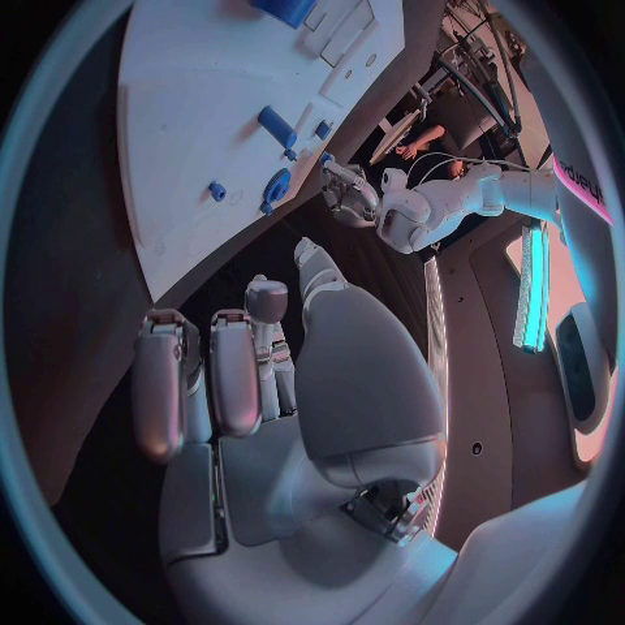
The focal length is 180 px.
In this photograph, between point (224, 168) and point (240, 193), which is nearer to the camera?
point (224, 168)

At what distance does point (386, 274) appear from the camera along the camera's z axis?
1407 millimetres

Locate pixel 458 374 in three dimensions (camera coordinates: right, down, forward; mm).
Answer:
(1302, 431, 1141)

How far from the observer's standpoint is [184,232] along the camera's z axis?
6.27 inches

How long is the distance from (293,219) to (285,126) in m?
0.804

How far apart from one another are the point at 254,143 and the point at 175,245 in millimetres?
123

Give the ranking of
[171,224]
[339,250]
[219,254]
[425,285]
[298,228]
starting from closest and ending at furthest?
[171,224] < [219,254] < [298,228] < [339,250] < [425,285]

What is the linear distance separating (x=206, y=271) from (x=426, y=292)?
100.43 inches

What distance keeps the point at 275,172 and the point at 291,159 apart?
0.032 metres

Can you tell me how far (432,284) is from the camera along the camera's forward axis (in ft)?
6.743

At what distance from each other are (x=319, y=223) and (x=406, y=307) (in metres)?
1.054

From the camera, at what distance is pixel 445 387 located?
46.25 inches

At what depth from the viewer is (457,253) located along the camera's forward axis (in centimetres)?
195.3

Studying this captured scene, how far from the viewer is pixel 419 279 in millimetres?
2073

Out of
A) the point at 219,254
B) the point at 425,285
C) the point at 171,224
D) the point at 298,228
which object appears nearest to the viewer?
the point at 171,224

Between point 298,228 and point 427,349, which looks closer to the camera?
point 298,228

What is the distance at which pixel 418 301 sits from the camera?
1.762 meters

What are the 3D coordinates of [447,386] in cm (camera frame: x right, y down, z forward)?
(119.6, 51.0, 117.3)

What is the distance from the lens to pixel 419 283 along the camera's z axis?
2.021m

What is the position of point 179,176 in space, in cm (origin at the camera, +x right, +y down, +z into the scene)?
(-9.5, -8.0, 9.3)

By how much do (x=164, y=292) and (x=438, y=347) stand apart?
199.9cm

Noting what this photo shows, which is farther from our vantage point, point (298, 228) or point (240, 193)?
point (298, 228)

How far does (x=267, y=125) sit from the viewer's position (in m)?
0.119
